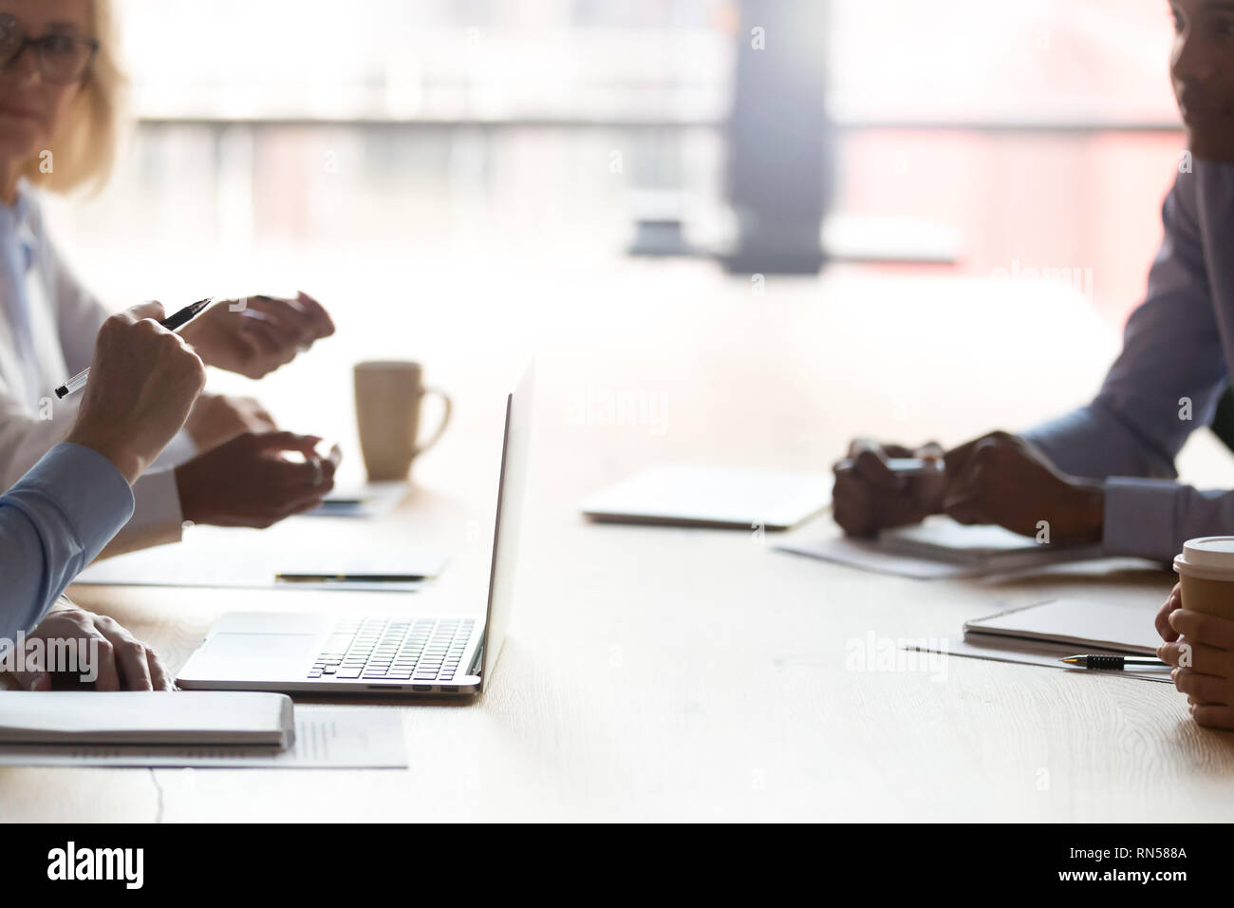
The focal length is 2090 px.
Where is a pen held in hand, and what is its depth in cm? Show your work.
Position in the image: (165, 323)
Endpoints: (56, 395), (213, 296)
Span in pixels = √((213 - 56)² + (395 - 296)²) = 186 px
True span ≈ 12.8 cm
Distance from the camera = focal length · true span / span in pixels = 2090 · 12.8 / 186 = 143.8 cm
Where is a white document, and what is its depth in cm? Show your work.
Position in the image: (263, 563)
Endpoints: (78, 575), (448, 559)
Span in pixels = √((448 - 78)² + (575 - 559)²) = 370 px
True span ≈ 30.7 cm
Distance from the camera = focal length · true span / span in pixels = 2090 · 30.7 / 370 = 173.4 cm
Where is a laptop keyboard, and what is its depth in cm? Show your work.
Position in the image: (394, 649)
Endpoints: (317, 657), (470, 636)
Span in pixels = √((470 - 317)² + (657 - 636)²) = 154 px
True span ≈ 10.7 cm
Distance from the camera = focal length · true span / span in pixels = 2090 · 10.7 / 154 = 145.2 cm
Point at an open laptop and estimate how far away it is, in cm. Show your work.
Position in the image: (382, 636)
Endpoints: (184, 689), (517, 542)
Span in pixels = √((517 - 184)² + (689 - 542)²) = 364 px
True span ≈ 24.9 cm
Distance from the camera = focal length · true span / span in pixels = 2090 · 24.9 / 364 = 143.0 cm
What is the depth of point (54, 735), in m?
1.260
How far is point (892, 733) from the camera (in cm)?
130.9
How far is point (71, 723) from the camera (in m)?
1.270
